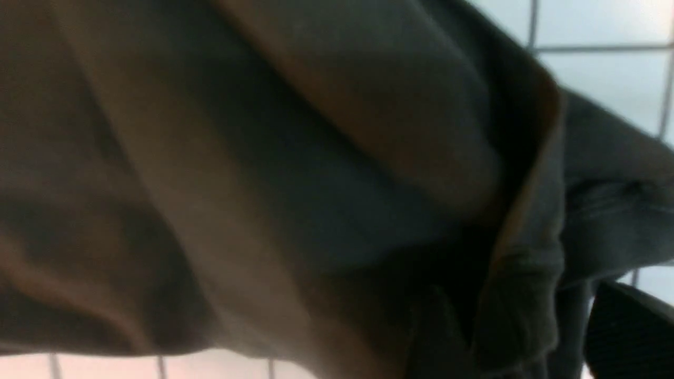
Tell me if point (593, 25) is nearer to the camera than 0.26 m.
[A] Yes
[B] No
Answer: A
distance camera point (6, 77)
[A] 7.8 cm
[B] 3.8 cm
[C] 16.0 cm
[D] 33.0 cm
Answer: C
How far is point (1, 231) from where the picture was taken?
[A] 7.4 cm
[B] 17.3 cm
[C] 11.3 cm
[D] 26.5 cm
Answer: B
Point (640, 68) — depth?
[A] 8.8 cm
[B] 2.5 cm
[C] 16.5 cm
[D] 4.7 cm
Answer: C
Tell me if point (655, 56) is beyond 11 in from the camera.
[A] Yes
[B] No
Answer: B
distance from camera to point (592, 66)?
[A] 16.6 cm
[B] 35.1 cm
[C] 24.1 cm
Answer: A
